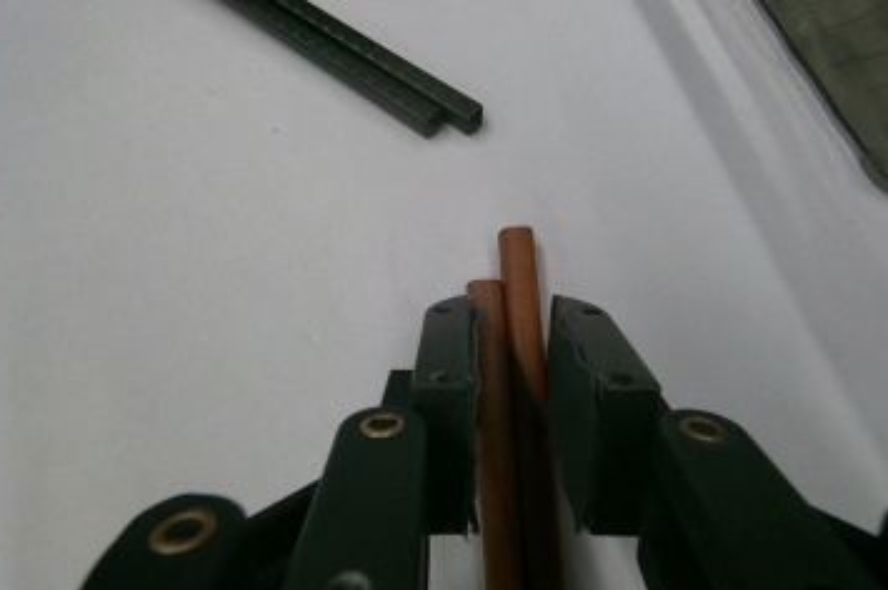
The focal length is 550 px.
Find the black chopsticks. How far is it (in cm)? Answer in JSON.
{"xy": [353, 63], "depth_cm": 13.4}
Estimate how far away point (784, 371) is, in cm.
11.0
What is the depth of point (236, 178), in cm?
13.0
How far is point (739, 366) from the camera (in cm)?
11.0
